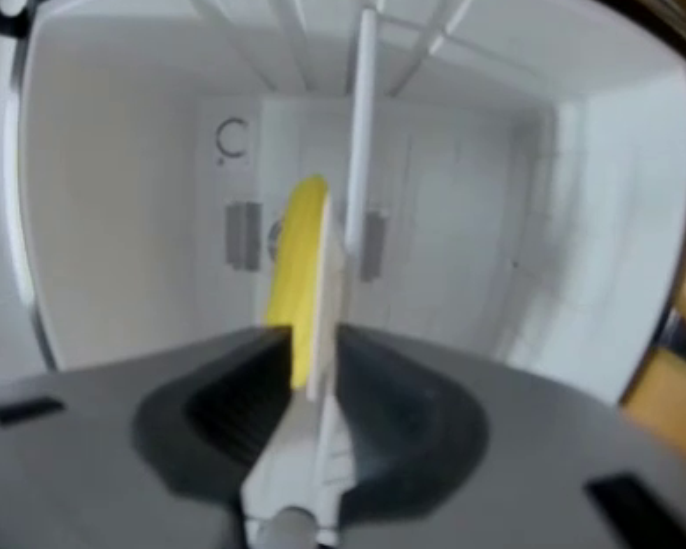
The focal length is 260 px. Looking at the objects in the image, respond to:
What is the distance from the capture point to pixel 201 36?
3.93 inches

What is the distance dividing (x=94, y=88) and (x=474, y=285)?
41.8 centimetres

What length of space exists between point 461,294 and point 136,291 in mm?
352

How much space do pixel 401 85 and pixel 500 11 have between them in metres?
0.122

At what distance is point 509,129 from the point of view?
25.1 cm

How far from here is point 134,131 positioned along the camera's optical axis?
0.497ft

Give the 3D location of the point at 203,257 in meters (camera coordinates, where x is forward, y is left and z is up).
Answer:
(0.310, 0.175, 0.015)

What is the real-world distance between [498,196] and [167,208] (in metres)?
0.362

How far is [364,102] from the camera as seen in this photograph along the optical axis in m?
0.112

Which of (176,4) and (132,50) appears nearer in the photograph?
(176,4)

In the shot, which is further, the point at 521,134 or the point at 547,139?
the point at 521,134

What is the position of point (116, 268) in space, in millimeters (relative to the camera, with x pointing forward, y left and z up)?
(172, 178, -5)

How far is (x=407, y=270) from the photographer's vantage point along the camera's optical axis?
316 mm

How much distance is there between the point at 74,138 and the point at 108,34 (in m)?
0.070

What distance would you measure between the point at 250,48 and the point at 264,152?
0.144m

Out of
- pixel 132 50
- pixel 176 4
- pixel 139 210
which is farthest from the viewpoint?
pixel 139 210

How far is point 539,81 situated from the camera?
0.140 metres

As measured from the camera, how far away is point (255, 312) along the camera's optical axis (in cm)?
34.4

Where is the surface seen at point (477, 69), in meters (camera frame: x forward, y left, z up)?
(0.139, -0.099, 0.133)

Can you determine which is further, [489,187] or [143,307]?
[489,187]

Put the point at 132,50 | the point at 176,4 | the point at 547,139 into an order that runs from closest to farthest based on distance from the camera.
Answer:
the point at 176,4
the point at 132,50
the point at 547,139

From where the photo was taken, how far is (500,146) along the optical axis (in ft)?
0.850

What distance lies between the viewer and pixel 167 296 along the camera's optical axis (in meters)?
0.250
